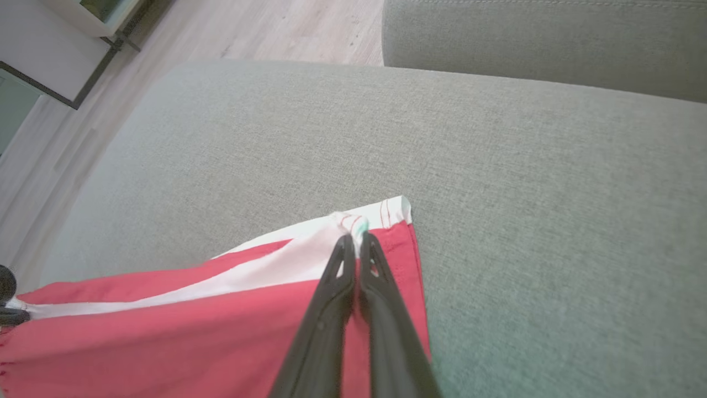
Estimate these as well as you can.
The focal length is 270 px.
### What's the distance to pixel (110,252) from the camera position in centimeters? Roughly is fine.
32 cm

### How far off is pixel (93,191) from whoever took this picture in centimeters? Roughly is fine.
41 cm

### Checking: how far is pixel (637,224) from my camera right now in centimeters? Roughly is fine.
14 cm

